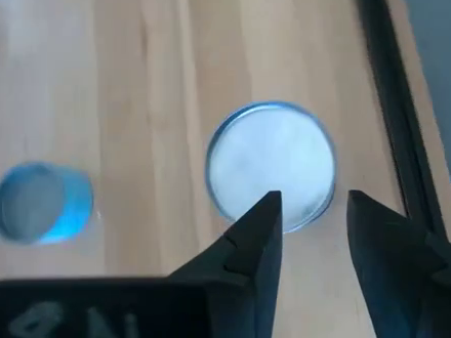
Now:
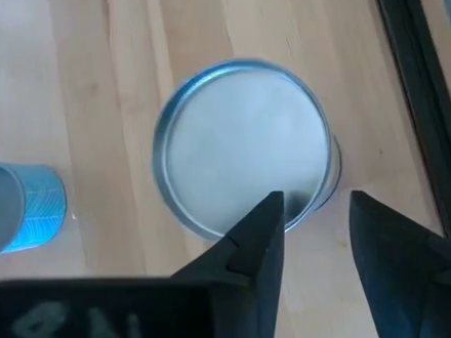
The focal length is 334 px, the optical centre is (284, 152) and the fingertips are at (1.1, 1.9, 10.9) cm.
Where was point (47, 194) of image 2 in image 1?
[80, 194]
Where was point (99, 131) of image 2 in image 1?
[130, 143]
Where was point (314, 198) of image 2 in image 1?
[317, 209]
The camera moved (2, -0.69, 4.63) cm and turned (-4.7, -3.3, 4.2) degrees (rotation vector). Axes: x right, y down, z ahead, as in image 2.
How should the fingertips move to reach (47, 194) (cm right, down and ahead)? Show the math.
Same point in image 1: (80, 194)
Lens distortion: small
Without the rotation = (80, 194) rotated by (4.7, 3.3, -4.2) degrees = (110, 179)
Disparity in x = 110 - 47 = 63 px
Pixels from centre = 110 - 284 = -174 px
Depth = (focal length * move right - pixels from centre * move ahead) / disparity = (334 * 2 - (-174) * 4.63) / 63 = (668 - (-805.62)) / 63 = 1473.62 / 63 = 23.4 cm
Right of the camera ~ -16.8 cm
Down from the camera ~ 2.9 cm
Offset = (right, down, depth) - fingertips = (-16.8, 2.9, 23.4) - (1.1, 1.9, 10.9) = (-17.9, 1.0, 12.5) cm
Would the fingertips close on that exact spot? no
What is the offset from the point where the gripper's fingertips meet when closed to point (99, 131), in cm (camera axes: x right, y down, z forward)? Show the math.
Same point in image 1: (130, 143)
Lens distortion: small
Without the rotation = (130, 143) rotated by (4.7, 3.3, -4.2) degrees = (151, 126)
Disparity in x = 151 - 99 = 52 px
Pixels from centre = 151 - 284 = -133 px
Depth = (focal length * move right - pixels from centre * move ahead) / disparity = (334 * 2 - (-133) * 4.63) / 52 = (668 - (-615.79)) / 52 = 1283.79 / 52 = 24.7 cm
Right of the camera = (x - centre x) * depth / focal length = (99 - 284) * 24.7 / 334 = -13.7 cm
Down from the camera = (y - centre y) * depth / focal length = (131 - 152) * 24.7 / 334 = -1.6 cm
Offset = (right, down, depth) - fingertips = (-13.7, -1.6, 24.7) - (1.1, 1.9, 10.9) = (-14.8, -3.5, 13.8) cm
Would the fingertips close on that exact spot? no
